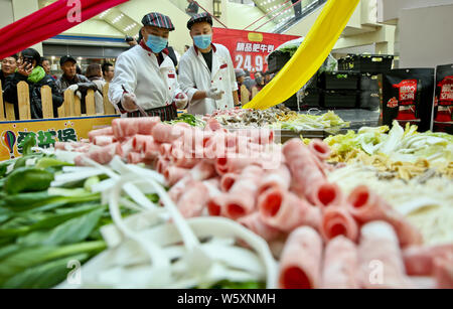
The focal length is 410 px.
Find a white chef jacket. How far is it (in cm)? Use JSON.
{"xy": [207, 79], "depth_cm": 359.4}
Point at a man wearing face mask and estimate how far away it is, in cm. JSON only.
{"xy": [148, 74], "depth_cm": 303.2}
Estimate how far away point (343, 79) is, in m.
4.286
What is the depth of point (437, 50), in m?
2.918
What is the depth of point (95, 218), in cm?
130.6
